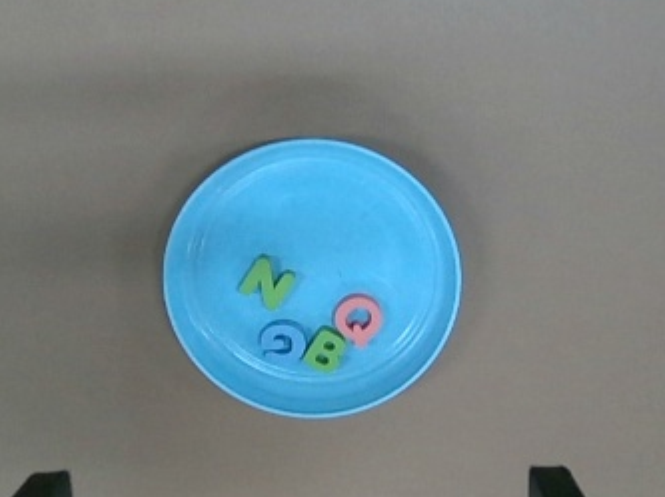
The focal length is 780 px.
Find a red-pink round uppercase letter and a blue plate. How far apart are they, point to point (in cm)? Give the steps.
Red-pink round uppercase letter: at (358, 332), depth ≈ 54.0 cm
Blue plate: at (314, 276), depth ≈ 53.5 cm
Difference across the image ≈ 5.0 cm
Depth difference = 54.0 − 53.5 = 0.5 cm
Total distance = √(difference across the image² + depth difference²) = √(5.0² + 0.5²) = 5.0 cm
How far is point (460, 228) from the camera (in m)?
0.531
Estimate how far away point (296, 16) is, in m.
0.494
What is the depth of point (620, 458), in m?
0.579
